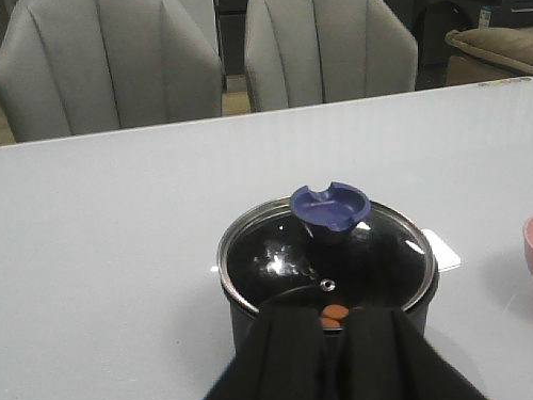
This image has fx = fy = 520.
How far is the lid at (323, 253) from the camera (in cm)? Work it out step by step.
Physical span: about 16.9 cm
Edges: (217, 257), (430, 251)
Apparent span = sqrt((430 - 217)^2 + (257 - 251)^2) = 213 px
Distance = focal length * physical span / apparent span = 520 * 16.9 / 213 = 41.3 cm
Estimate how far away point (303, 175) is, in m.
0.740
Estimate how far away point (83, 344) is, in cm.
45.5
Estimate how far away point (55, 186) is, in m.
0.705
